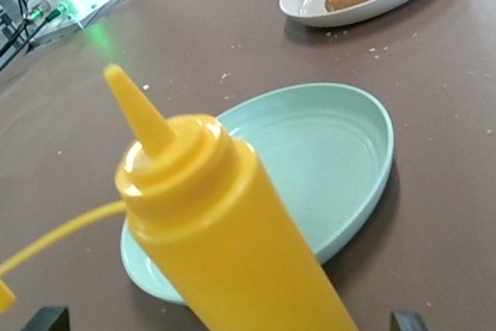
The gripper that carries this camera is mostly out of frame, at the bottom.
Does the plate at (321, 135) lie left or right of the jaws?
Should be right.
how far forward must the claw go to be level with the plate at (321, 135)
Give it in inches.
Estimated 9.2 inches.
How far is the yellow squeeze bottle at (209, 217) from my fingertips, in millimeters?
It measures 34 millimeters.
